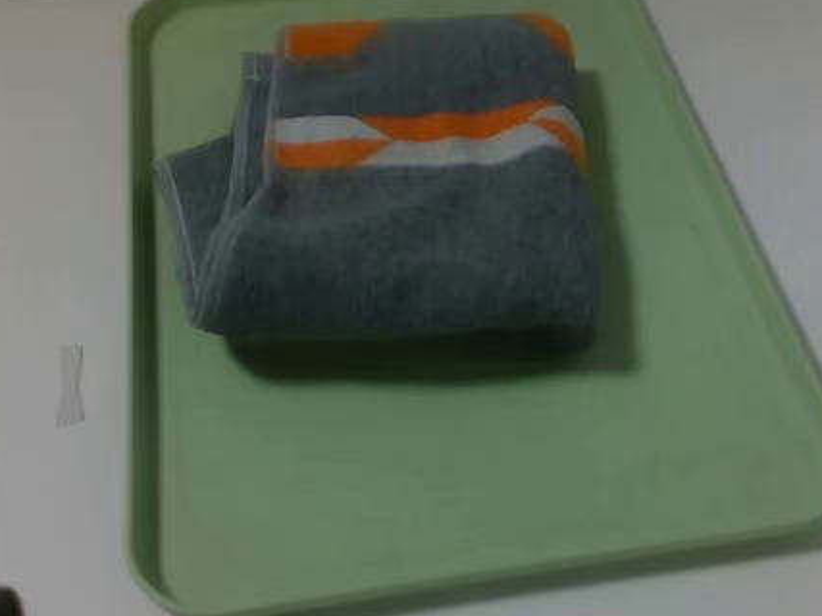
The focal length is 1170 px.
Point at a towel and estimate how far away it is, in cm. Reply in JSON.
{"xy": [389, 193], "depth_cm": 46.3}
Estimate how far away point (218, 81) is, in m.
0.576
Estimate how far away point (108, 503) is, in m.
0.427
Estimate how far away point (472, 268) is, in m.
0.436
